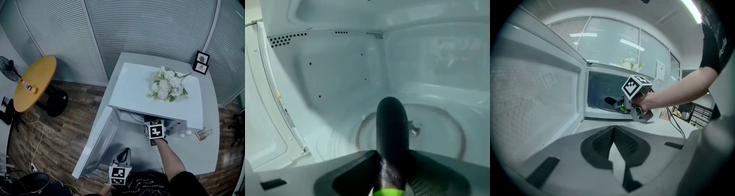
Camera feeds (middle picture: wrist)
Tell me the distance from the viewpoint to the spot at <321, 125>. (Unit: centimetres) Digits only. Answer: 20.5
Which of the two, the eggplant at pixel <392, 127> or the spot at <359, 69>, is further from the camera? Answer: spot at <359, 69>
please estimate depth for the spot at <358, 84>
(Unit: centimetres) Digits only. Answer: 26.9
